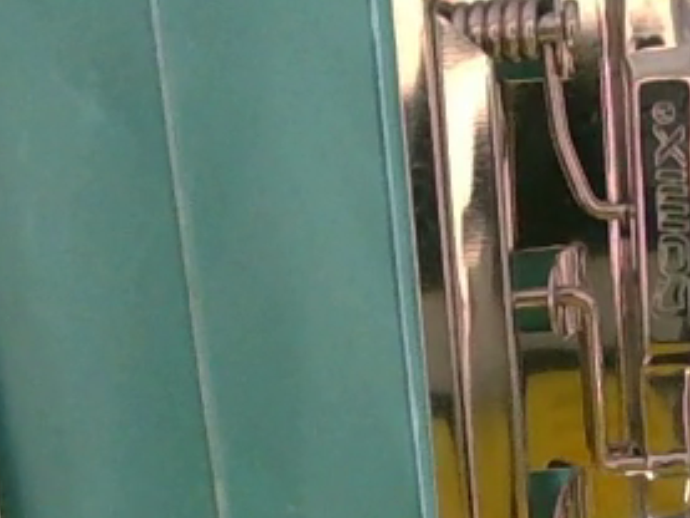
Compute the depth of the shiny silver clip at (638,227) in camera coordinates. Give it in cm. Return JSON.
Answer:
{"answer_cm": 8.2}
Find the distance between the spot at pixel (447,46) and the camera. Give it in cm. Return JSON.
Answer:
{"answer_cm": 8.4}
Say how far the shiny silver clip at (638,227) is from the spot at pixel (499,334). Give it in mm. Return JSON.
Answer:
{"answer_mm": 15}
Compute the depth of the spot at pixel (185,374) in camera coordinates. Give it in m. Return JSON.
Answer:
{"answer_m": 0.094}
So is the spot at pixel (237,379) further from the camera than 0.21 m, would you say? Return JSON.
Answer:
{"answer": false}
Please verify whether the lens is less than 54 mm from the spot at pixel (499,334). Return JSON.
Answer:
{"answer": false}
